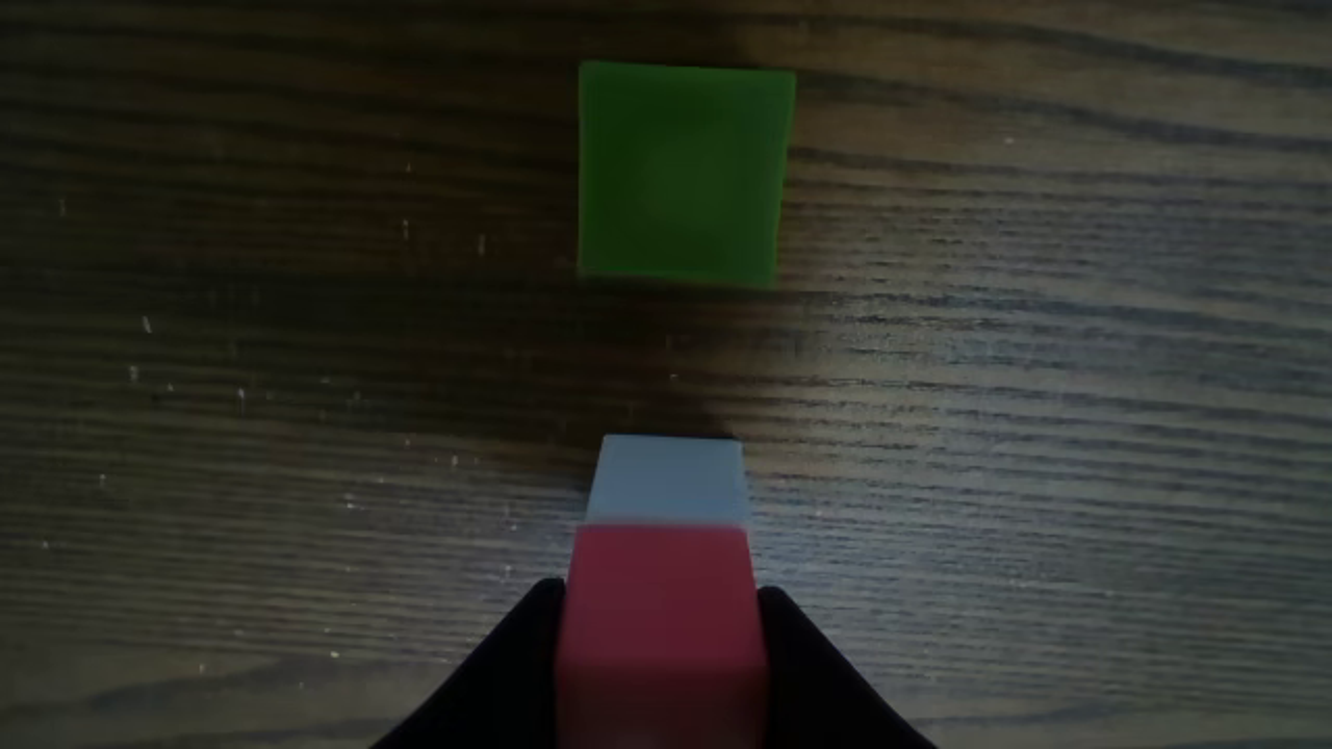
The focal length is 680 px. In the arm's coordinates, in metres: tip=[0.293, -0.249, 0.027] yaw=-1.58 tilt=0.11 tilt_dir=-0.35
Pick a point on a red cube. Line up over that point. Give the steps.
Red cube: pixel (654, 650)
Going straight down, the gripper lands at: (658, 492)
Error right in the image ≈ 0.001 m
Error up in the image ≈ 0.012 m (measured parallel to the ground, though from here the point appears below the landing spot)
Image right, in the arm's axes = (cos(yaw), sin(yaw)) = (cos(-1.58), sin(-1.58)) = (-0.009, -1.000)
Image up, in the arm's axes = (-sin(yaw), cos(yaw)) = (1.000, -0.009)
Move = error right × image right + error up × image up = 0.001 × (-0.009, -1.000) + 0.012 × (1.000, -0.009) = (0.012, -0.001) m
Target = tip + move = (0.293, -0.249) + (0.012, -0.001) = (0.305, -0.250) m
Length of the move = √(0.012² + (-0.001)²) = 0.012 m
Lined up before the move (within 0.02 m)? 0.012 < 0.02, so yes
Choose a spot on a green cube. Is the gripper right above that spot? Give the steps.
Green cube: pixel (683, 171)
Going straight down, the gripper lands at: (658, 492)
Error right in the image ≈ 0.004 m
Error up in the image ≈ 0.062 m
Image right, in the arm's axes = (cos(yaw), sin(yaw)) = (cos(-1.58), sin(-1.58)) = (-0.009, -1.000)
Image up, in the arm's axes = (-sin(yaw), cos(yaw)) = (1.000, -0.009)
Move = error right × image right + error up × image up = 0.004 × (-0.009, -1.000) + 0.062 × (1.000, -0.009) = (0.062, -0.005) m
Target = tip + move = (0.293, -0.249) + (0.062, -0.005) = (0.355, -0.254) m
Length of the move = √(0.062² + (-0.005)²) = 0.062 m
Lined up (within 0.02 m)? 0.062 ≥ 0.02, so no
